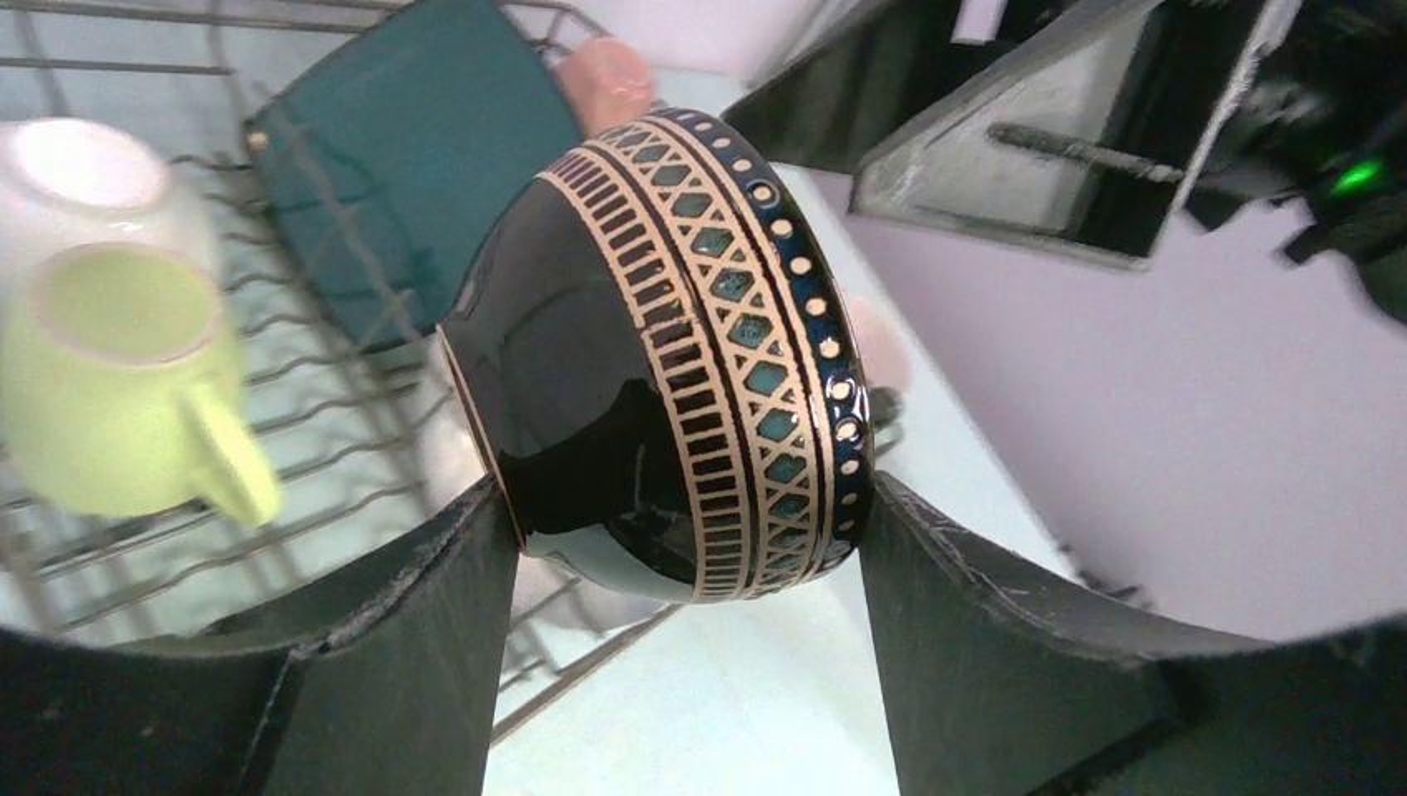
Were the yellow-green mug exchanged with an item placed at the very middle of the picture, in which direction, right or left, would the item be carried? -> left
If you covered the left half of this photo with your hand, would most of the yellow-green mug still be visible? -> no
